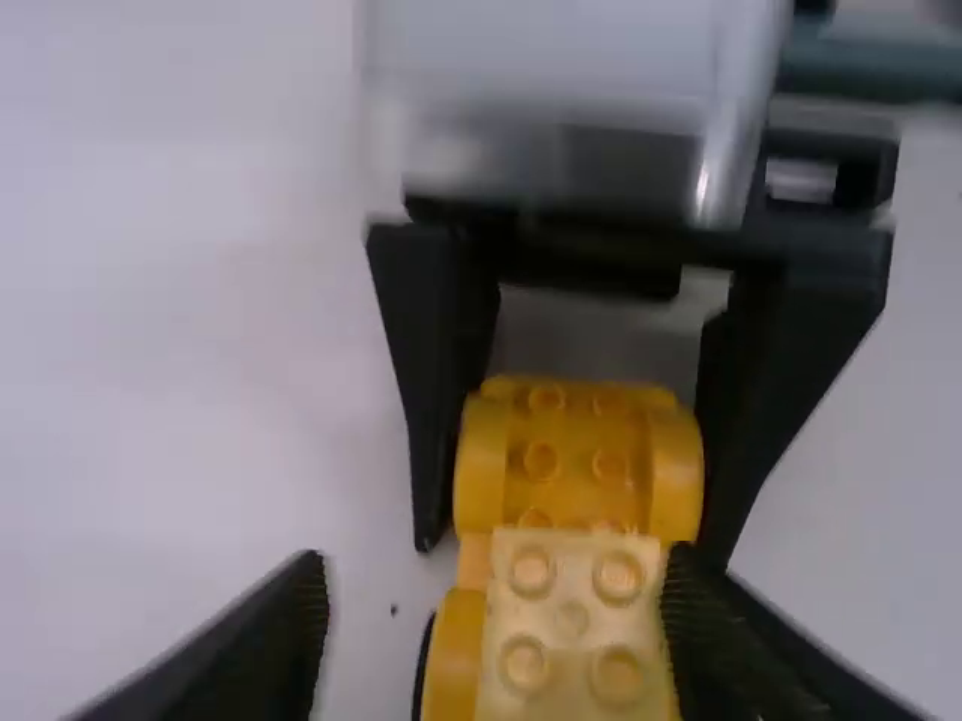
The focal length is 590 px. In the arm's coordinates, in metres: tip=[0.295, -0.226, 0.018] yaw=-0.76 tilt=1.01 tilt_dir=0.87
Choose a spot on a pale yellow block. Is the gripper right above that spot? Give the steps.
Pale yellow block: pixel (571, 619)
Spot straight below the gripper: (503, 596)
Offset right in the image ~ 0.013 m
Offset up in the image ~ -0.005 m
Image right, in the arm's axes = (cos(yaw), sin(yaw)) = (cos(-0.76), sin(-0.76)) = (0.725, -0.689)
Image up, in the arm's axes = (-sin(yaw), cos(yaw)) = (0.689, 0.725)
Move = offset right * image right + offset up * image up = 0.013 * (0.725, -0.689) + (-0.005) * (0.689, 0.725) = (0.006, -0.013) m
New position = tip + move = (0.295, -0.226) + (0.006, -0.013) = (0.301, -0.239) m
Length of the move = sqrt(0.006**2 + (-0.013)**2) = 0.014 m
Lined up (within 0.02 m)? 0.014 < 0.02, so yes
